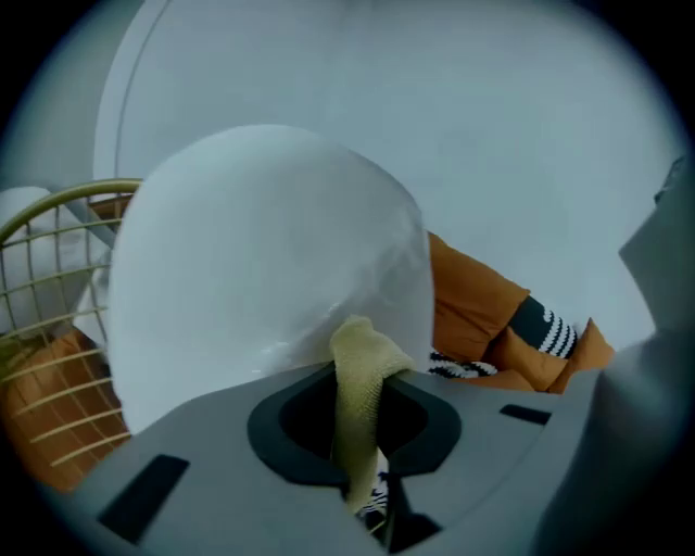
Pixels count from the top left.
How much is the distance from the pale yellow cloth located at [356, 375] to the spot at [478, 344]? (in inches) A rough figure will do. Approx. 23 inches
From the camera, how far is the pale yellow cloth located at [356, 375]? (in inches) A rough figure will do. Approx. 3 inches
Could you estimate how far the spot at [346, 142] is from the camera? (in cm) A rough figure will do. Approx. 73 centimetres
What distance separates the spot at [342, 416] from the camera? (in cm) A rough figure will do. Approx. 8 centimetres
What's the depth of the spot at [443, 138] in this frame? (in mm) Approx. 505 millimetres
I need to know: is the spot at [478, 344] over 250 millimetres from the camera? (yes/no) Yes
